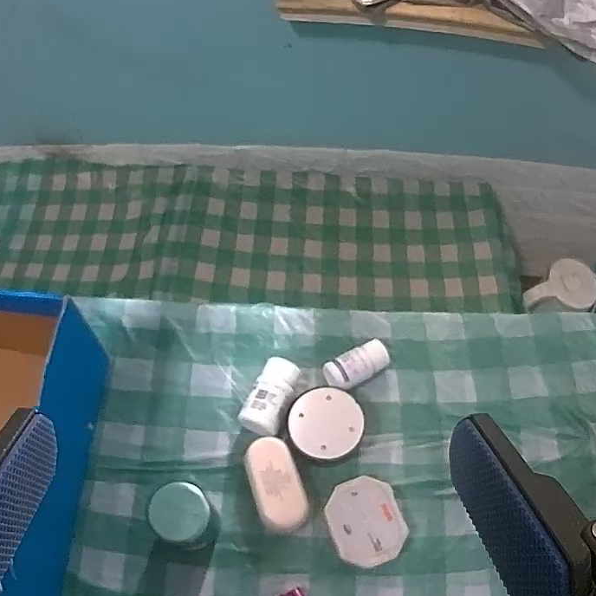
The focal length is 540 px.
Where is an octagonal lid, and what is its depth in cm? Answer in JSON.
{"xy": [367, 521], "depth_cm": 34.9}
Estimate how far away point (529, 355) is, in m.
0.43
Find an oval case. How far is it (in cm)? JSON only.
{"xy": [276, 482], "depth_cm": 36.6}
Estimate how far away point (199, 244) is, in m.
0.93
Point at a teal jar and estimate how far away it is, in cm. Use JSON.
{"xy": [178, 513], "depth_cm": 32.4}
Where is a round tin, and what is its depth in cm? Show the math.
Location: (326, 422)
Edge pixels: (287, 424), (365, 424)
Size in pixels = 365 - 287 = 78 px
Physical size ≈ 5.9 cm
Depth = focal length · physical size / size in pixels = 540 · 5.9 / 78 = 40.8 cm
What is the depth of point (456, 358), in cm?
43.5
